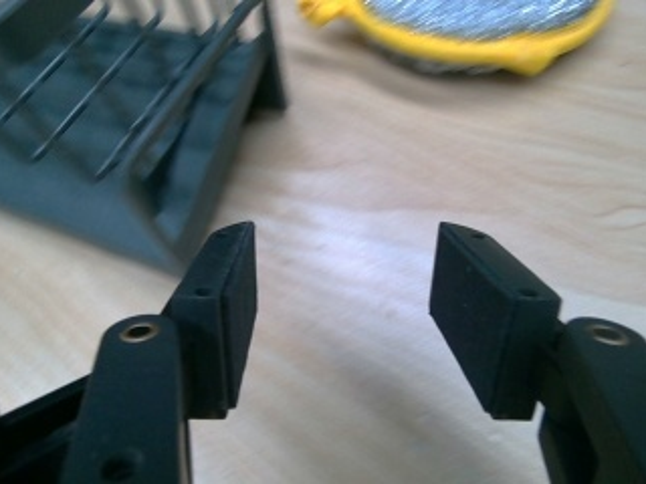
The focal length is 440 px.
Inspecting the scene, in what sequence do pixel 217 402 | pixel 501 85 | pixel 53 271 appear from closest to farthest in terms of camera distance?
pixel 217 402 → pixel 53 271 → pixel 501 85

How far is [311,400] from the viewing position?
138mm

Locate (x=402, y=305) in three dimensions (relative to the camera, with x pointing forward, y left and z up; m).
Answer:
(0.151, -0.027, -0.022)

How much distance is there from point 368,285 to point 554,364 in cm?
8.5

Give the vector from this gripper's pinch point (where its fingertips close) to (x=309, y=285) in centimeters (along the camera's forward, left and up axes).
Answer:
(4.5, 1.0, -0.7)

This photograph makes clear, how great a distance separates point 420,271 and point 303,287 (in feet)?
0.14

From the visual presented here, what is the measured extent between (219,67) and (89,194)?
0.07 metres

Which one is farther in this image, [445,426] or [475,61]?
[475,61]

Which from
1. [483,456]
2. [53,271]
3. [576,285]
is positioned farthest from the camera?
[53,271]

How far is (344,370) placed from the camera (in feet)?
0.47

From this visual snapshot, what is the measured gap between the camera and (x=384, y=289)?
6.07 inches

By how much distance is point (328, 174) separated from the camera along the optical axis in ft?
0.59

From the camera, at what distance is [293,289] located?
0.516 feet

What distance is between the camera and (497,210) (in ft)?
0.54

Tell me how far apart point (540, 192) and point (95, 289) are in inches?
6.81

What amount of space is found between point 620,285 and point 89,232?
18.7cm

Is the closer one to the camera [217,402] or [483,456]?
[217,402]

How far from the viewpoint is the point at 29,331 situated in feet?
0.52

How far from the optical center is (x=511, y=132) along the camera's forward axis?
0.602 feet

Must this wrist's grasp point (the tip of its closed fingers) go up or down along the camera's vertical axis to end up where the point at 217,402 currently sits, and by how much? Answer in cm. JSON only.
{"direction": "down", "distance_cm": 2.0}

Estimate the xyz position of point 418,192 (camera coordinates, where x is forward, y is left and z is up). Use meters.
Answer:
(0.173, -0.037, 0.019)

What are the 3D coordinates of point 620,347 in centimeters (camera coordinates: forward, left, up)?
(6.7, -4.5, -1.6)

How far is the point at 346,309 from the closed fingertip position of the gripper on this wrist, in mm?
42

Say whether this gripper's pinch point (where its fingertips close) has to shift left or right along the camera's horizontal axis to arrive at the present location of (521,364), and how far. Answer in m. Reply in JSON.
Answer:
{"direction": "right", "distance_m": 0.029}

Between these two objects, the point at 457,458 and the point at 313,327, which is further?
the point at 313,327

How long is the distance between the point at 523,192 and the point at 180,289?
0.458ft

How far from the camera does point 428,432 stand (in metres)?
0.13
